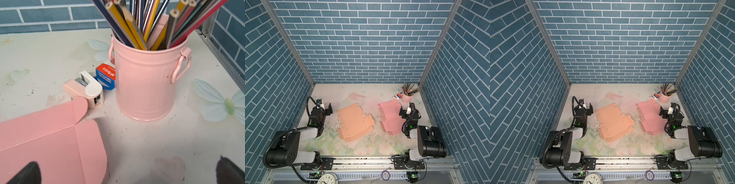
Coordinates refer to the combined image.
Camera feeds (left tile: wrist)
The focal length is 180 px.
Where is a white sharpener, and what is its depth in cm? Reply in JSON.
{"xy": [87, 91], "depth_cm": 27.1}
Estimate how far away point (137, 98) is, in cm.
23.6
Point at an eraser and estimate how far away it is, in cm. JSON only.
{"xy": [106, 76], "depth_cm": 30.9}
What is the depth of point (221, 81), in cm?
32.6
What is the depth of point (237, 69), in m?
0.419
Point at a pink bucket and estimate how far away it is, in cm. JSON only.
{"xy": [145, 81], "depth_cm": 21.6}
